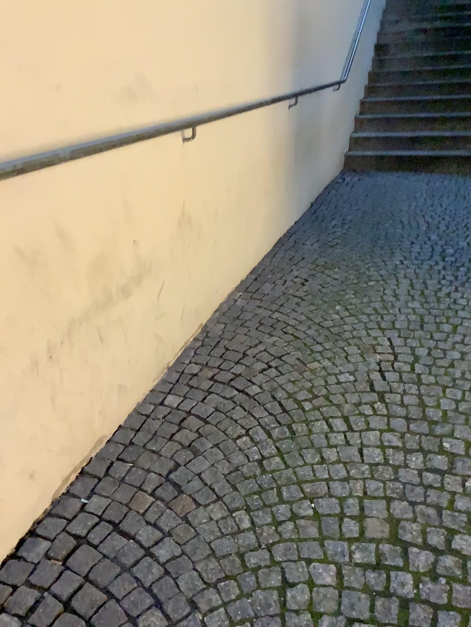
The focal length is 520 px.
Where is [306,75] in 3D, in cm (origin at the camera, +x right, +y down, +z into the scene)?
(54, -171, 386)

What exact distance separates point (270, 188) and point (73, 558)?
2380mm

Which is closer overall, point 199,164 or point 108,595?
point 108,595

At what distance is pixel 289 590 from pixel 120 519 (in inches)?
18.2

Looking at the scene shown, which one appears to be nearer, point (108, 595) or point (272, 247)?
point (108, 595)

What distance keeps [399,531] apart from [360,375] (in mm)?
733

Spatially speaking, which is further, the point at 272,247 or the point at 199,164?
the point at 272,247

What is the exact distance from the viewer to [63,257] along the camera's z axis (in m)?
1.36

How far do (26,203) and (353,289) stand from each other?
72.3 inches

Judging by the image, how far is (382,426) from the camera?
1.66 m

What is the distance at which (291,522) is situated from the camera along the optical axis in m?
1.32

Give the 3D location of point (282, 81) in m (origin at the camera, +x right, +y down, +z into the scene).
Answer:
(0.29, -1.38, 3.17)

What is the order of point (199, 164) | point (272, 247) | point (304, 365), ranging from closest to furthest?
point (304, 365) < point (199, 164) < point (272, 247)

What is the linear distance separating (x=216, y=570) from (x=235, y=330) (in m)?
1.21

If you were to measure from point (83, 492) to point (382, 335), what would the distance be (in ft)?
4.50

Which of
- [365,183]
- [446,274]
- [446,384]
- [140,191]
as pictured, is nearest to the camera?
[140,191]

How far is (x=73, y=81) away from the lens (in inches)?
52.9

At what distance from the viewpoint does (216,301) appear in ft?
8.17

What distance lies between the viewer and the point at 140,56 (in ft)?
5.32

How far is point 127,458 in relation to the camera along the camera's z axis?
1.55 meters

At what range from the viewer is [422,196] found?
4.38 meters

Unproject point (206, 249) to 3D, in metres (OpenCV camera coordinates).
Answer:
(-0.13, -0.25, 2.31)

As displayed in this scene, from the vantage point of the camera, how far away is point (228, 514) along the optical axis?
53.1 inches
